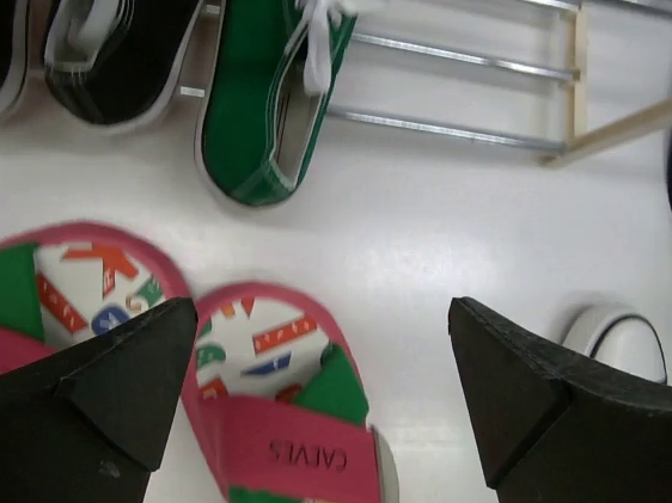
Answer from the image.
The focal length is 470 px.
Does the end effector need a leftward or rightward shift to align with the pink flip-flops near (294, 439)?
Left
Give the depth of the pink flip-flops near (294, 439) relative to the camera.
233mm
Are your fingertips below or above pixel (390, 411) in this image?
Above
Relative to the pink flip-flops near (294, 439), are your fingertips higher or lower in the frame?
Higher
